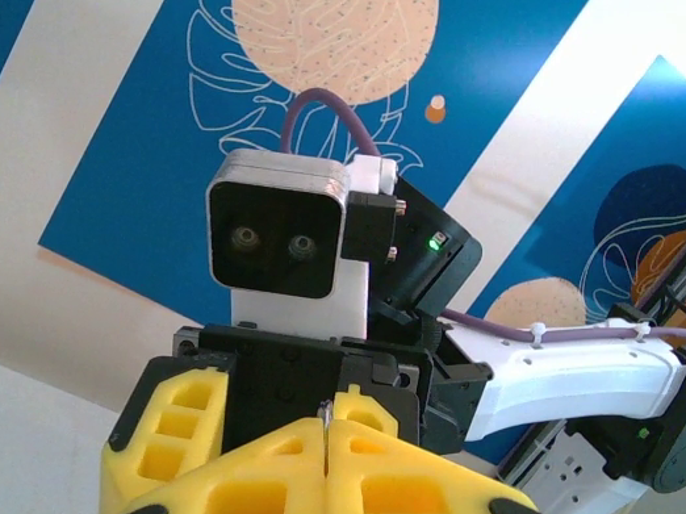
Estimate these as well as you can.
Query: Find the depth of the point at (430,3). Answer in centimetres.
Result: I'd say 60.4 centimetres.
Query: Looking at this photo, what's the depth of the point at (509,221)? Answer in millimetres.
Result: 721 millimetres or so.
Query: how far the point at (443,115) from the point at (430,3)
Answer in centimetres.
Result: Approximately 13.0 centimetres.
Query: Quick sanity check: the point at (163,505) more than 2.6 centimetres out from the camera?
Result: yes
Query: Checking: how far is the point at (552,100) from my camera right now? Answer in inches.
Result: The point at (552,100) sits about 26.5 inches away.
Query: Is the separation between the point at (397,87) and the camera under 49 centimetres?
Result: no
